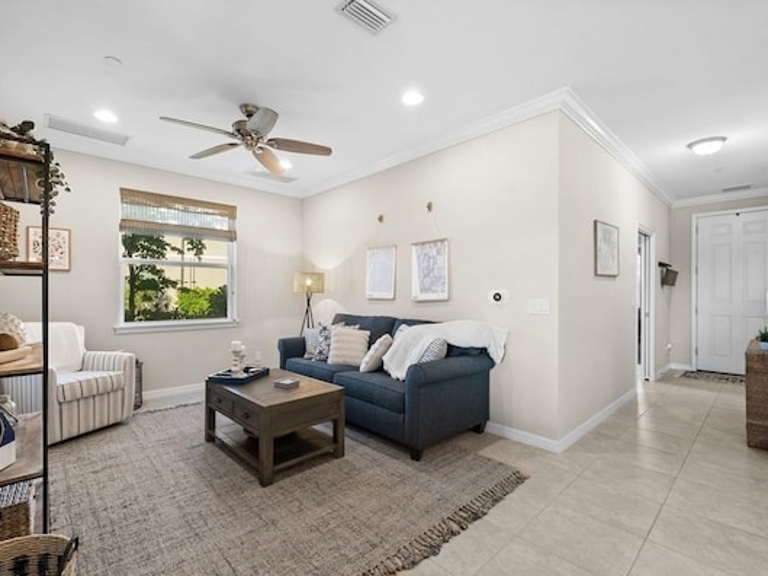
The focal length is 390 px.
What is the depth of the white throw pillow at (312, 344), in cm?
428.3
